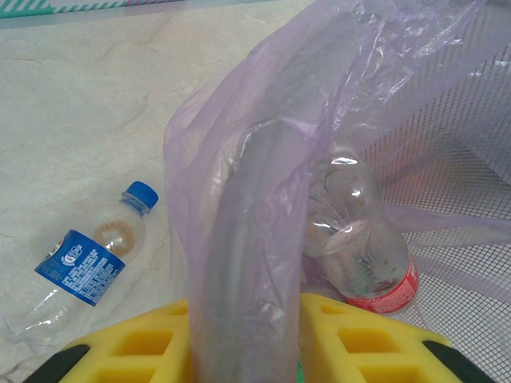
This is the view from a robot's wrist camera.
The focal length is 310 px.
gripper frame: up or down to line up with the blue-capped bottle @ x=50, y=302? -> down
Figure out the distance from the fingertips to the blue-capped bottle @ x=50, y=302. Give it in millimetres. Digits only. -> 269
